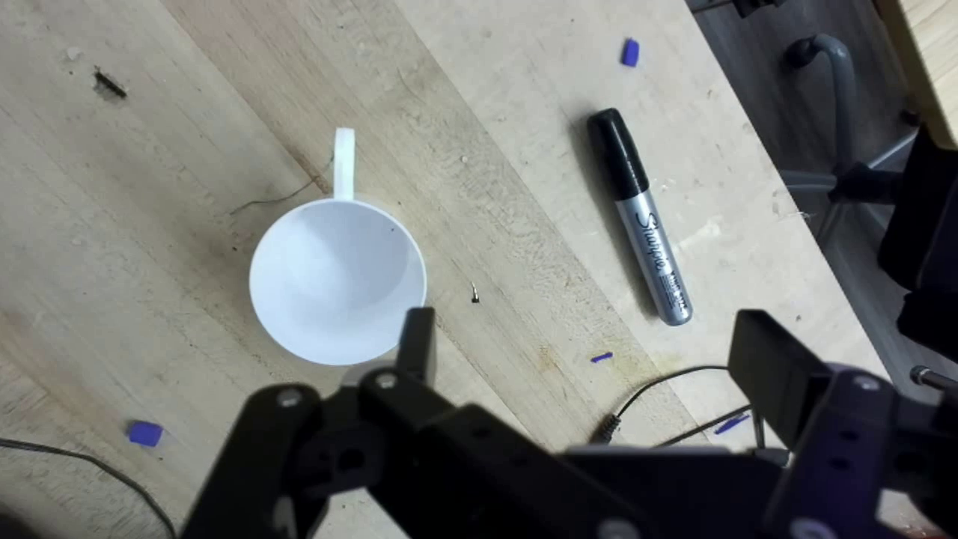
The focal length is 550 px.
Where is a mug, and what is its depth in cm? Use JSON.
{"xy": [337, 270], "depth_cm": 30.6}
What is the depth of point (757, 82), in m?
1.255
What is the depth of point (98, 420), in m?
0.320
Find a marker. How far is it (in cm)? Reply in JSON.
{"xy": [614, 147], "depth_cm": 30.6}
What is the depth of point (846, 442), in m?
0.090
